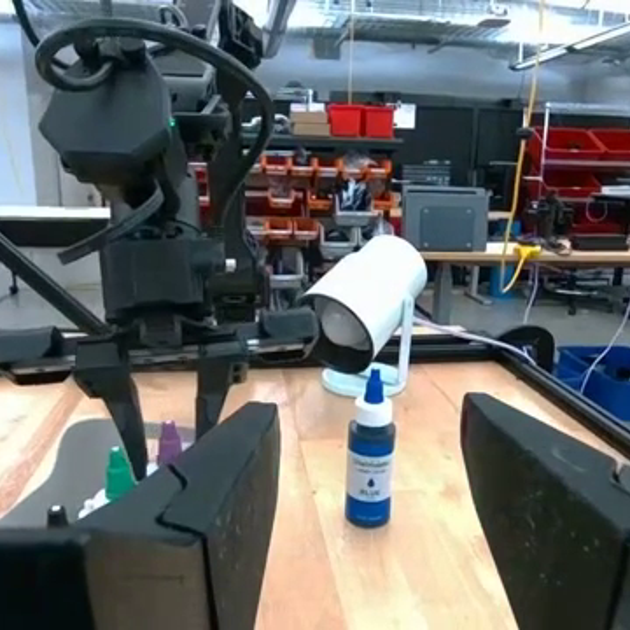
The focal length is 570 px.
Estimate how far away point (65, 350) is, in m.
0.32
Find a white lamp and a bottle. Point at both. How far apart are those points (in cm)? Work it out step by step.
White lamp: pixel (363, 296), depth ≈ 57.5 cm
Bottle: pixel (371, 443), depth ≈ 38.7 cm
Gap across the image ≈ 10.7 cm
Depth gap = 57.5 - 38.7 = 18.8 cm
Distance = sqrt(gap across the image^2 + depth gap^2) = sqrt(10.7^2 + 18.8^2) = 21.6 cm
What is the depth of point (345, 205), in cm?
210.2
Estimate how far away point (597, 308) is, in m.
3.66
